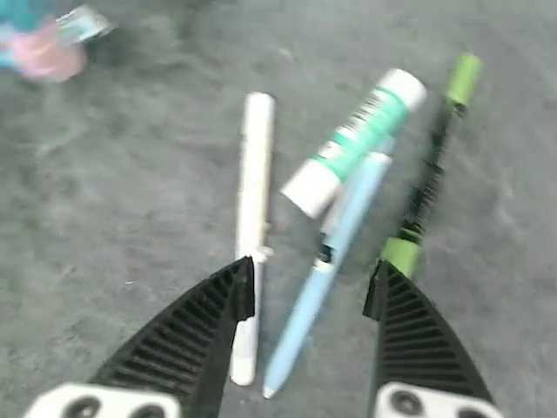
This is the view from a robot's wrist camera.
Q: To set a cup at the far right of the pair in the image, next to which object should it go, the green-and-black pen seen at (401, 252) or the white pen seen at (258, 117)?
A: the green-and-black pen
Q: If the two objects switched spots, which would shift right in the camera's view, the blue pen seen at (345, 219) or the white pen seen at (258, 117)?
A: the white pen
